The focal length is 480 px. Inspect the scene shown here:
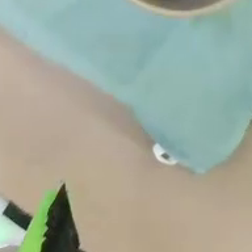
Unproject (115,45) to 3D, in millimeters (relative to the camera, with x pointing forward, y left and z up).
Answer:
(392, 10, 66)

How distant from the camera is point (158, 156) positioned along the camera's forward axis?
422 millimetres

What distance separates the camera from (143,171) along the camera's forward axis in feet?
1.415

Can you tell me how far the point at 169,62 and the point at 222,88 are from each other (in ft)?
0.159

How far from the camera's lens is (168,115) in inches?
15.52

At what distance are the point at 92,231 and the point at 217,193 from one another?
12.6 centimetres

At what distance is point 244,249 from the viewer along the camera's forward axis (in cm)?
44.1

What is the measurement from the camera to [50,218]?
0.127 meters

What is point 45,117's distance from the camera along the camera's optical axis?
43.0 centimetres

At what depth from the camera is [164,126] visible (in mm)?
399

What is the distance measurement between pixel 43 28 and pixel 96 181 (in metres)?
0.147

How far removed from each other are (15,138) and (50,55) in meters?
0.088

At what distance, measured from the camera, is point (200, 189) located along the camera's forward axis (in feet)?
1.407

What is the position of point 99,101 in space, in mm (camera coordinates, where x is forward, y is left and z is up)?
(418, 24, 21)

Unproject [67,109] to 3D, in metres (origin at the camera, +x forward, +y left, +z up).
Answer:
(0.425, 0.052, 0.014)

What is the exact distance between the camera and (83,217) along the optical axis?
1.491 ft
